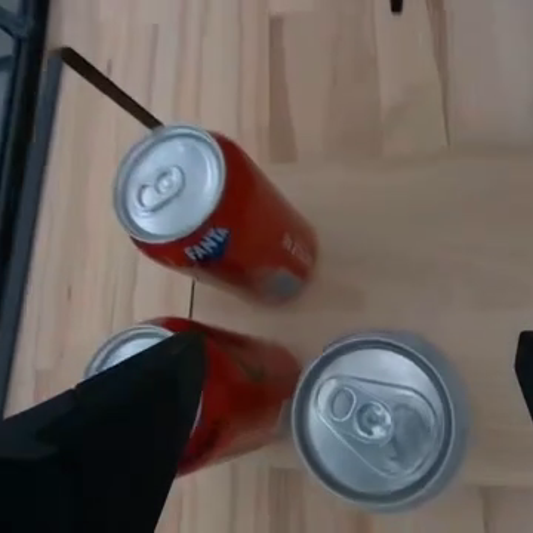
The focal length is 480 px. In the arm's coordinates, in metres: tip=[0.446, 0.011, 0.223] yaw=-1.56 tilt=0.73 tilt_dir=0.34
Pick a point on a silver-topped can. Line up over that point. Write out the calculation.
Silver-topped can: pixel (375, 419)
Spot straight below the gripper: (397, 377)
Error right in the picture: about -0.007 m
Error up in the picture: about -0.012 m
Picture right, in the arm's axes = (cos(yaw), sin(yaw)) = (cos(-1.56), sin(-1.56)) = (0.011, -1.000)
Picture up, in the arm's axes = (-sin(yaw), cos(yaw)) = (1.000, 0.011)
Move = error right * picture right + error up * picture up = -0.007 * (0.011, -1.000) + (-0.012) * (1.000, 0.011) = (-0.012, 0.007) m
New position = tip + move = (0.446, 0.011) + (-0.012, 0.007) = (0.434, 0.018) m
Length of the move = sqrt((-0.012)^2 + 0.007^2) = 0.014 m
Lined up already (within 0.02 m)? 0.014 < 0.02, so yes
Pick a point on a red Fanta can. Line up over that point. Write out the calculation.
Red Fanta can: pixel (209, 215)
Spot straight below the gripper: (397, 377)
Error right in the picture: about -0.067 m
Error up in the picture: about 0.063 m
Picture right, in the arm's axes = (cos(yaw), sin(yaw)) = (cos(-1.56), sin(-1.56)) = (0.011, -1.000)
Picture up, in the arm's axes = (-sin(yaw), cos(yaw)) = (1.000, 0.011)
Move = error right * picture right + error up * picture up = -0.067 * (0.011, -1.000) + 0.063 * (1.000, 0.011) = (0.062, 0.068) m
New position = tip + move = (0.446, 0.011) + (0.062, 0.068) = (0.508, 0.079) m
Length of the move = sqrt(0.062^2 + 0.068^2) = 0.092 m
Lined up already (within 0.02 m)? 0.092 >= 0.02, so no
